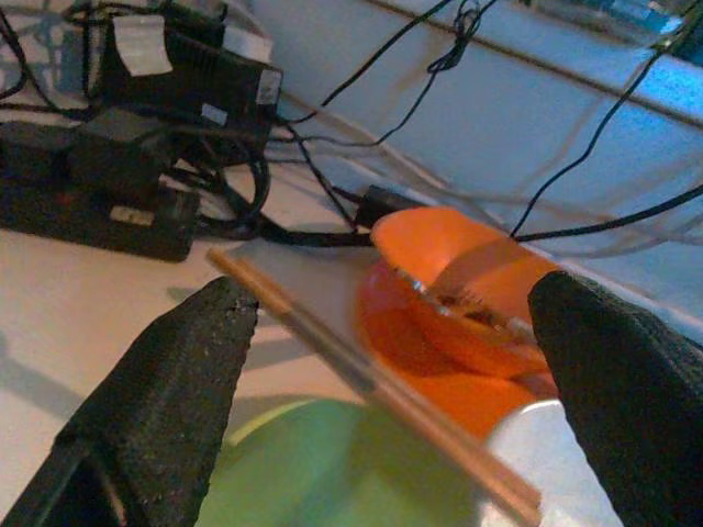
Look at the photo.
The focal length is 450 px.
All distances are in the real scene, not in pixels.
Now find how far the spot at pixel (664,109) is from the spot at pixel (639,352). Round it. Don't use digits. Forty-one centimetres
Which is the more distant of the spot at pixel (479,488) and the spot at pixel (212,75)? The spot at pixel (212,75)
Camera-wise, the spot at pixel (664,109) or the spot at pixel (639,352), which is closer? The spot at pixel (639,352)
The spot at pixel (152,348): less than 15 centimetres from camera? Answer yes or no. Yes
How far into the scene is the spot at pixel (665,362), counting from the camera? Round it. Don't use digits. Seven centimetres
